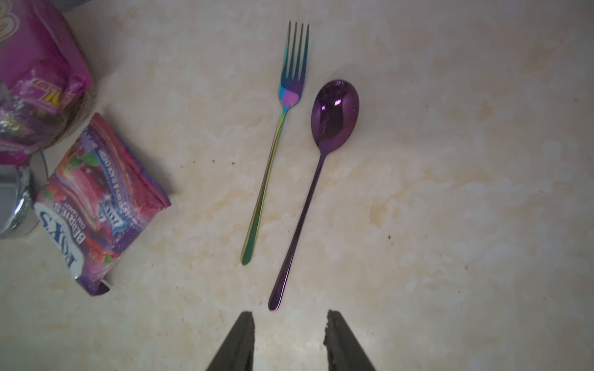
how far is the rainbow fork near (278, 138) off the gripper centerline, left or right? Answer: For the rainbow fork near (278, 138): 0.8 inches to the left.
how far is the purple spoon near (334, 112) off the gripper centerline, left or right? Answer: For the purple spoon near (334, 112): 1.1 inches to the right.
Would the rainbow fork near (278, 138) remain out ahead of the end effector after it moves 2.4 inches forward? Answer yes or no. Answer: yes
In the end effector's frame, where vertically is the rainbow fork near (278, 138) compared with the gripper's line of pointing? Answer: Approximately 1.5 inches up.
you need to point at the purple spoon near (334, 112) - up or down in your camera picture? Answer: Nudge it up.
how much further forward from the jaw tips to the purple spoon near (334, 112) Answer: Around 4.8 inches to go.
